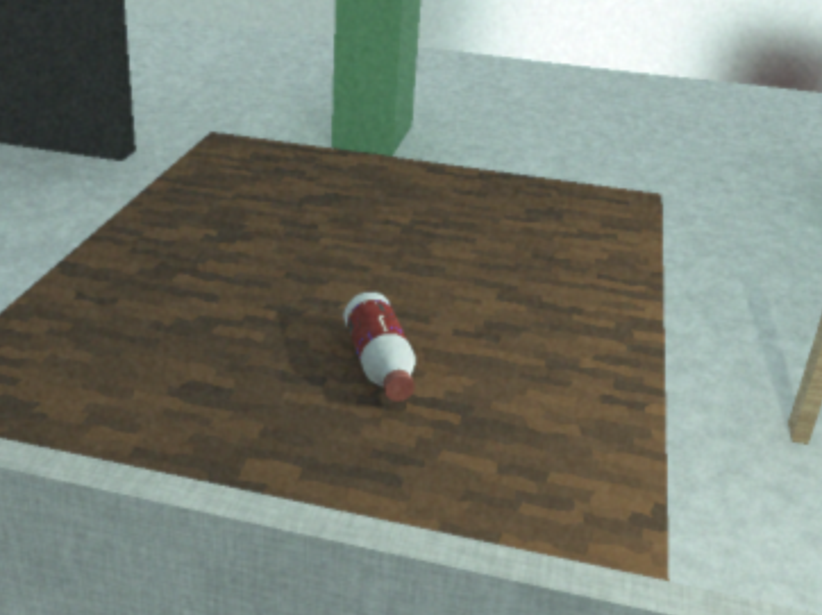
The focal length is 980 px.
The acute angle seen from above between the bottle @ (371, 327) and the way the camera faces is 17°.
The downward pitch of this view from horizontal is 31°.
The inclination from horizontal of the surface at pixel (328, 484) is 0°.
